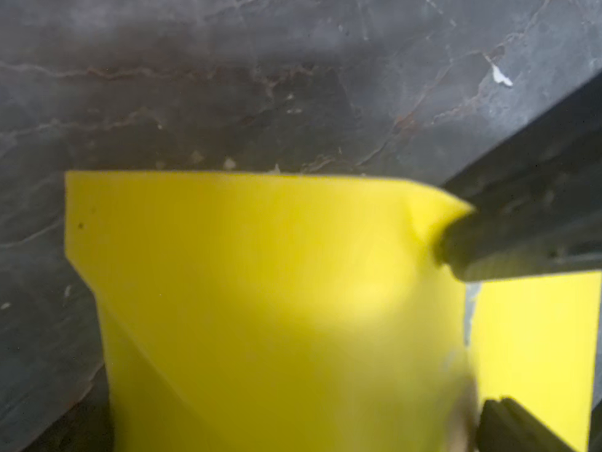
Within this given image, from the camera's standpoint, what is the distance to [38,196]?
86 millimetres

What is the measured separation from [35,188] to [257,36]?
6.4 centimetres

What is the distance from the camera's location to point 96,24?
8.6 centimetres

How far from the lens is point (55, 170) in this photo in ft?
0.284

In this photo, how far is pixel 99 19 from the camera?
0.087 metres

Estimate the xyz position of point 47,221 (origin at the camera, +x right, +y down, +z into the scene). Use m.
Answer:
(-0.054, -0.001, 0.087)

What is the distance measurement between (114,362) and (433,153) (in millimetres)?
121

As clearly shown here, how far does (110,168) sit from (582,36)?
9.07 inches

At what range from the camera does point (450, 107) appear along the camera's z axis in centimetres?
15.5

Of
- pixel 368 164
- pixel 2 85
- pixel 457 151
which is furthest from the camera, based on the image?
pixel 457 151

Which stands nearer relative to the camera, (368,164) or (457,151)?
(368,164)

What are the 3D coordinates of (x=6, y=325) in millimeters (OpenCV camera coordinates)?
(-61, 19, 86)

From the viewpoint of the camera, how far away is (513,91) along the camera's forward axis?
0.176 metres

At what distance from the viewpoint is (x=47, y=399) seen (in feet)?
0.304

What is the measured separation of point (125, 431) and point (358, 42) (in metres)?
0.114

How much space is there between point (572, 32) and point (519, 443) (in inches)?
7.69

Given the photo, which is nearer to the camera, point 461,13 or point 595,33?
point 461,13

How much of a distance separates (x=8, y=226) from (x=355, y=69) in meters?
0.100

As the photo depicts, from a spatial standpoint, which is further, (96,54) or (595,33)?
(595,33)

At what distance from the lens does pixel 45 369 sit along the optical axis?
9.2 cm

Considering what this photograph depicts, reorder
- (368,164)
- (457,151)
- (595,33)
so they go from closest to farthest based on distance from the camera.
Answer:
(368,164), (457,151), (595,33)

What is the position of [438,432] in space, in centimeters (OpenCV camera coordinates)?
(2.7, 3.8, 8.7)

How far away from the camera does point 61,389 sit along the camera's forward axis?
94mm
